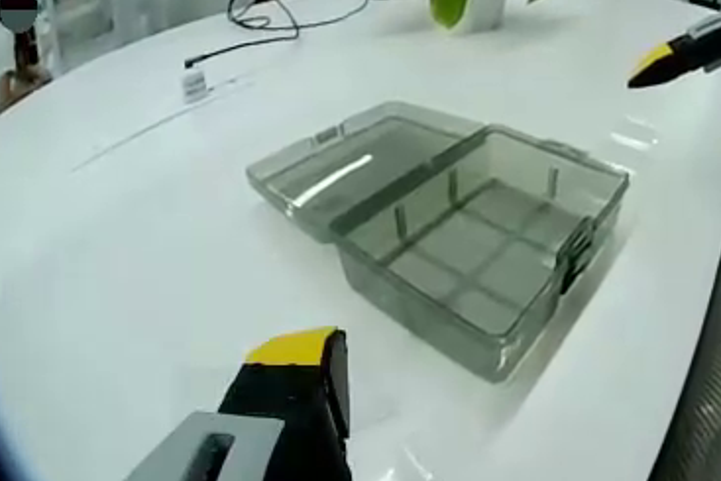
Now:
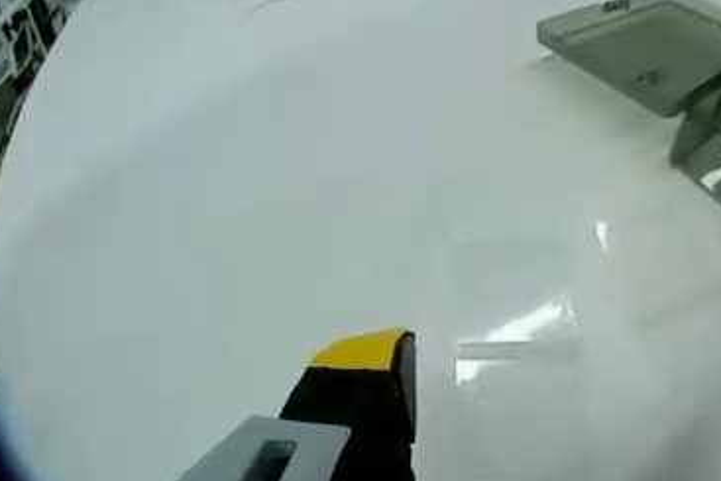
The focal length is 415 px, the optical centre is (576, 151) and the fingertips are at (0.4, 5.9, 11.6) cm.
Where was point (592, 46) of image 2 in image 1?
[291, 183]
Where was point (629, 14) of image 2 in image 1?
[344, 140]
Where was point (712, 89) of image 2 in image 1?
[380, 206]
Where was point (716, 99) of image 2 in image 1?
[390, 214]
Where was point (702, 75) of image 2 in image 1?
[368, 193]
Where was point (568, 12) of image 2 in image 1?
[279, 152]
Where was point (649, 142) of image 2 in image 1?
[334, 272]
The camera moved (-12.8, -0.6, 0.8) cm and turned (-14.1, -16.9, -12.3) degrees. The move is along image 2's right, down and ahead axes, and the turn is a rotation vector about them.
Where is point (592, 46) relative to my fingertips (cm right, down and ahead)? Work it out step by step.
Same point in image 1: (291, 183)
Lens distortion: too large to triangulate
Depth ≈ 27.3 cm
Right of the camera ≈ 1.1 cm
Down from the camera ≈ -7.1 cm
Offset = (right, down, depth) - fingertips = (1.1, -7.1, 27.3) - (0.4, 5.9, 11.6) = (0.7, -13.0, 15.7) cm
Would the fingertips close on that exact spot? no
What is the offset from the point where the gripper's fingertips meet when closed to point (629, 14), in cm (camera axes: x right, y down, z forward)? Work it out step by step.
Same point in image 1: (344, 140)
Lens distortion: too large to triangulate
Depth ≈ 31.7 cm
Right of the camera ≈ 4.2 cm
Down from the camera ≈ -11.0 cm
Offset = (right, down, depth) - fingertips = (4.2, -11.0, 31.7) - (0.4, 5.9, 11.6) = (3.8, -16.9, 20.1) cm
Would the fingertips close on that exact spot? no
